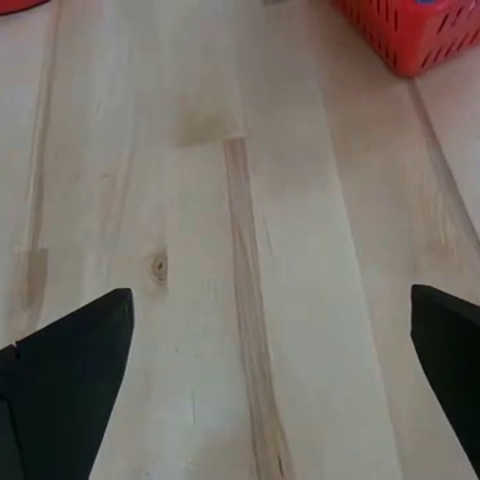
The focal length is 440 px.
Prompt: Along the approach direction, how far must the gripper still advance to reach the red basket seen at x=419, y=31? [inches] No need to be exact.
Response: About 5 inches

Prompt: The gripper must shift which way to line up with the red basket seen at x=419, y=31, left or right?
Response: Right

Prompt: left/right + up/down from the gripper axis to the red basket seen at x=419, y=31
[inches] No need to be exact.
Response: 3 inches to the right; 3 inches up

